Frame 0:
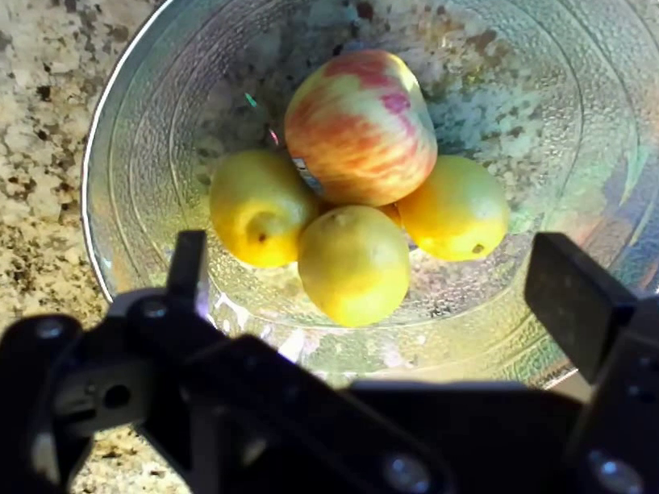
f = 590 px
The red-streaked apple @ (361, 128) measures 2.8in across.
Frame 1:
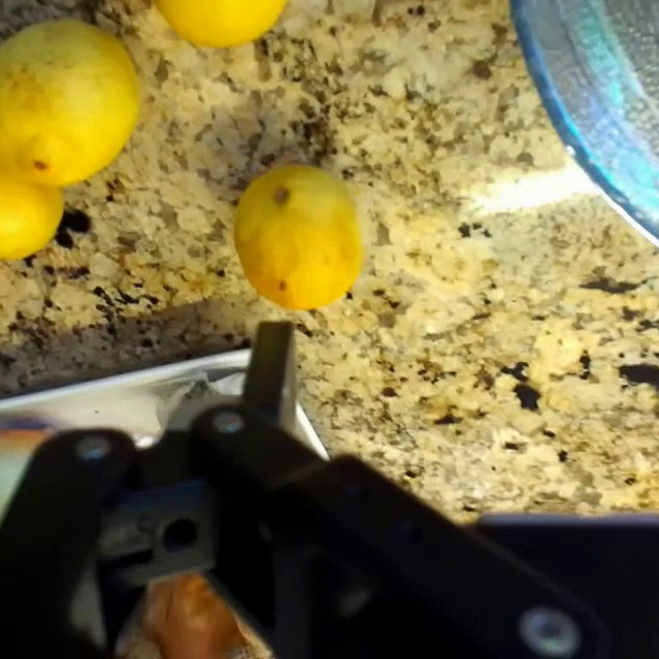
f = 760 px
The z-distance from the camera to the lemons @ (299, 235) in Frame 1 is 12.5in.
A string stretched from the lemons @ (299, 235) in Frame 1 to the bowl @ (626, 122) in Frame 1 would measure 5.4in.
